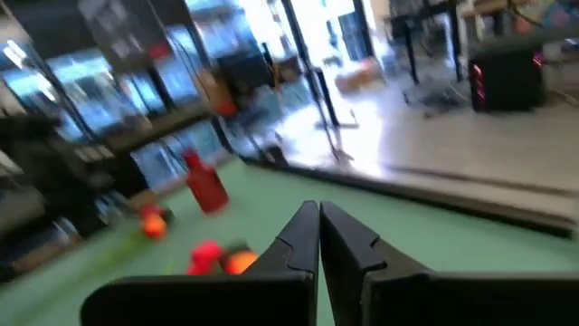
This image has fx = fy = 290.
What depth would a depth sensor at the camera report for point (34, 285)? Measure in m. roughly 0.54 meters
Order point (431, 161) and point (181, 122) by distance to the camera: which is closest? point (181, 122)
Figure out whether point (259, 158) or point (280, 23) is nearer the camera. point (259, 158)
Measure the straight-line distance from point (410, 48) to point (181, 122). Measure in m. roughly 3.24 meters
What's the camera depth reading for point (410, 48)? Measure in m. roughly 3.47 meters
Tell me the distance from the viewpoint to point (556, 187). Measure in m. roughly 1.51 meters
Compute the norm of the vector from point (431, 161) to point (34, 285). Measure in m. roughly 2.21 meters
